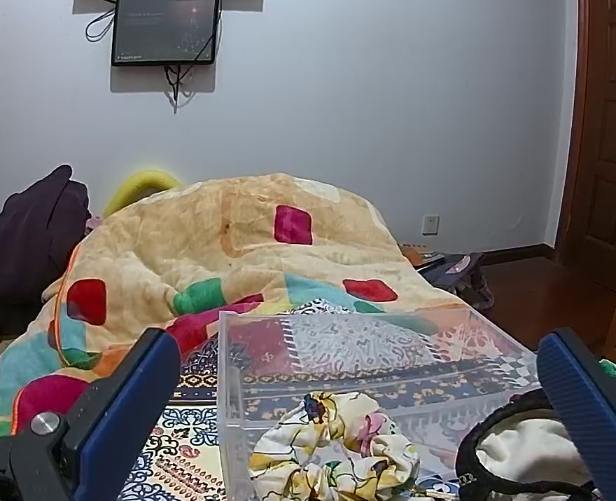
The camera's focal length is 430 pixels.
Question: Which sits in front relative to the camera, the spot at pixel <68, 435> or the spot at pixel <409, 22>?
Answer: The spot at pixel <68, 435>

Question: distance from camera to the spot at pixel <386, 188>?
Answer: About 192 centimeters

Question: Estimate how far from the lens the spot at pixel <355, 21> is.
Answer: About 160 centimeters

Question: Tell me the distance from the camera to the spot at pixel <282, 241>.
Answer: About 91 centimeters

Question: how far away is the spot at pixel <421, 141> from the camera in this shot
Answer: About 188 centimeters

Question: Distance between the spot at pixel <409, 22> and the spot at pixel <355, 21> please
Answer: About 25 centimeters

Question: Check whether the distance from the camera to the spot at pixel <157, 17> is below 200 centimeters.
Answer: Yes

